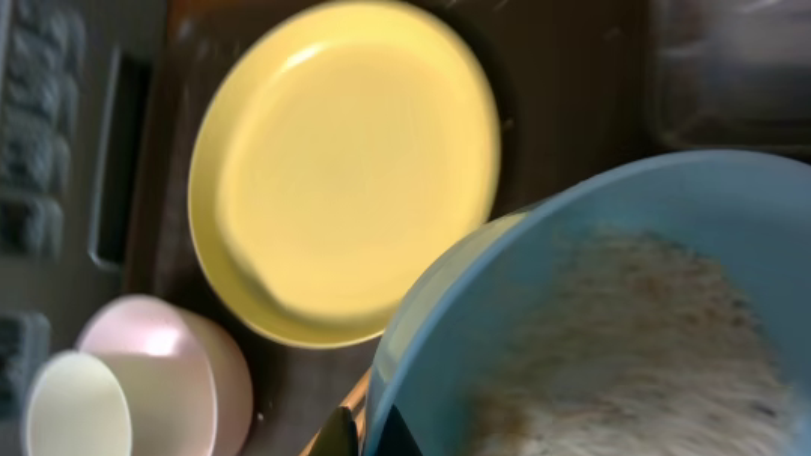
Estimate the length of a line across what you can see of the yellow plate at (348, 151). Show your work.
Real size: about 18.5 cm
Edges: (220, 295), (457, 36)
Size in the image = sqrt((457 - 220)^2 + (295 - 36)^2) = 351 px
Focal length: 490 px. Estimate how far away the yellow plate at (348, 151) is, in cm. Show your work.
Distance from the camera = focal length * real size / size in the image = 490 * 18.5 / 351 = 25.8 cm
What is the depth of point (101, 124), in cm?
31.8
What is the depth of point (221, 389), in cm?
25.0
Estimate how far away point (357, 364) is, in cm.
26.0
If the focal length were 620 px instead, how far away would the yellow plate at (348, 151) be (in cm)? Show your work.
Distance from the camera = focal length * real size / size in the image = 620 * 18.5 / 351 = 32.7 cm
